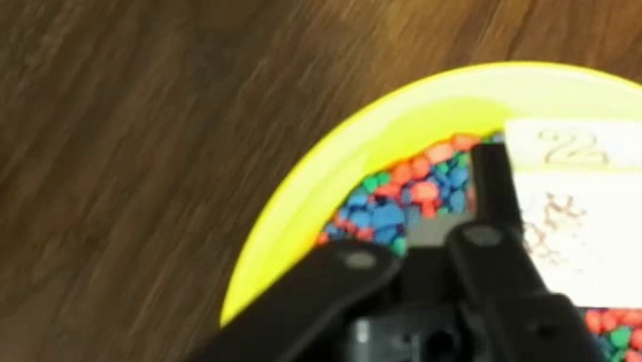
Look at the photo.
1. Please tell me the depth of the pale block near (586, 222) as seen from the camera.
15.8 centimetres
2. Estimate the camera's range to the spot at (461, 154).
26.7 centimetres
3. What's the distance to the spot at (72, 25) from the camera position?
32.1 centimetres
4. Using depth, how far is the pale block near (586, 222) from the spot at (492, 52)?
17.0 centimetres
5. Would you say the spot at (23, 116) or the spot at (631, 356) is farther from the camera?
the spot at (23, 116)
